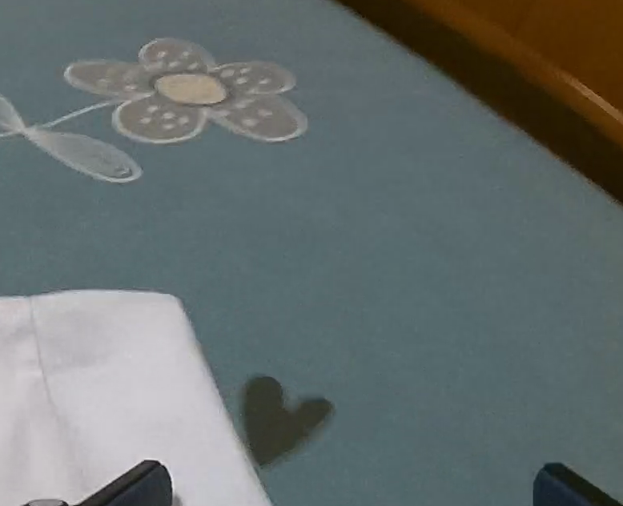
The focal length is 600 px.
The spot at pixel (432, 449) is how far from the camera? Tell me briefly. Close to 23.2 centimetres.
What's the depth of the spot at pixel (363, 281) in this frame? Tell me briefly. About 29.7 centimetres.
How much is the distance from the spot at pixel (375, 325) to the spot at pixel (615, 254)? Answer in a sentence. The distance is about 27.2 centimetres.
Which one is less deep in the scene, the spot at pixel (375, 325) or the spot at pixel (597, 248)? Answer in a sentence. The spot at pixel (375, 325) is in front.
Looking at this photo, what's the depth of the spot at pixel (58, 133)? Answer in a sentence. The spot at pixel (58, 133) sits about 30.4 centimetres away.
How distant is the spot at pixel (432, 449) from the spot at pixel (31, 49)? Tell me briefly. Looks like 35.9 centimetres.
What's the camera depth reading for the spot at pixel (31, 49)? Answer in a sentence. The spot at pixel (31, 49) sits about 36.5 centimetres away.
